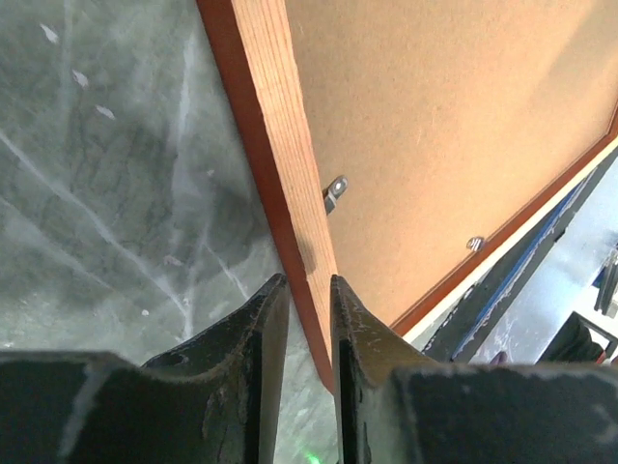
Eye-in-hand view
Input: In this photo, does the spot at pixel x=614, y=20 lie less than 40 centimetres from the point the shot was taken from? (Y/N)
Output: Y
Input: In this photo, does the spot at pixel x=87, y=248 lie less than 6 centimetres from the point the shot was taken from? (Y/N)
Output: N
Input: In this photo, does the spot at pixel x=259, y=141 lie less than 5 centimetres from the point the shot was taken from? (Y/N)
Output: N
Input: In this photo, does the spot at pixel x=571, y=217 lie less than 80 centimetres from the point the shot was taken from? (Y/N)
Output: Y
